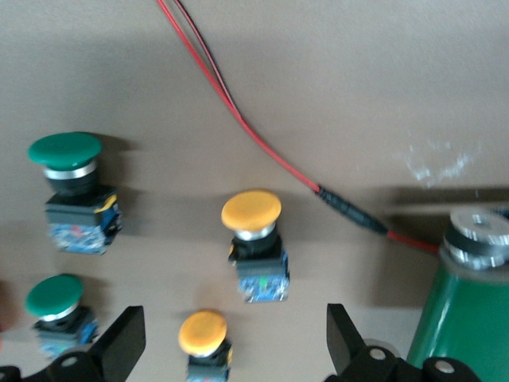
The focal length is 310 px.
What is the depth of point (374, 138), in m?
0.193
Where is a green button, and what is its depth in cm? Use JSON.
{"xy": [64, 151], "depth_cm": 18.2}
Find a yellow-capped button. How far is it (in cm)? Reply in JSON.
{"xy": [251, 210], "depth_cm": 19.8}
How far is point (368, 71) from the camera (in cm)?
17.4
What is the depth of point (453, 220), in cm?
15.9
